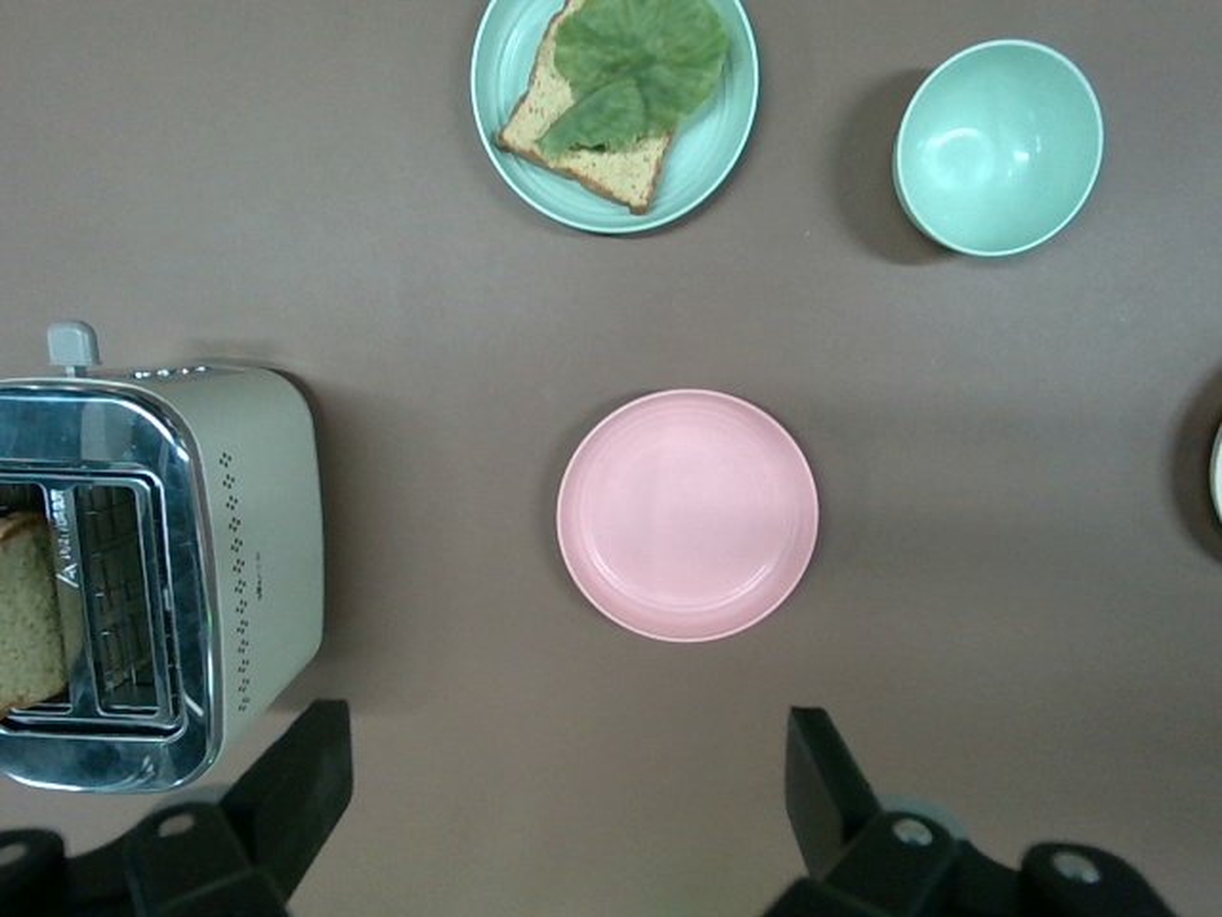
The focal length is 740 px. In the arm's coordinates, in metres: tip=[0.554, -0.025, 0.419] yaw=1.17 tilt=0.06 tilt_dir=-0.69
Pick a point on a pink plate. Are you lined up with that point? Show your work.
Pink plate: at (688, 514)
Going straight down, the gripper lands at: (613, 467)
Gap right in the picture ≈ 0.058 m
Gap up in the picture ≈ -0.039 m
Picture right, in the arm's axes = (cos(yaw), sin(yaw)) = (cos(1.17), sin(1.17)) = (0.390, 0.921)
Picture up, in the arm's axes = (-sin(yaw), cos(yaw)) = (-0.921, 0.390)
Move = gap right × picture right + gap up × picture up = 0.058 × (0.390, 0.921) + (-0.039) × (-0.921, 0.390) = (0.059, 0.038) m
New position = tip + move = (0.554, -0.025) + (0.059, 0.038) = (0.613, 0.013) m
Distance to move = √(0.059² + 0.038²) = 0.070 m
Lined up (within 0.02 m)? 0.070 ≥ 0.02, so no
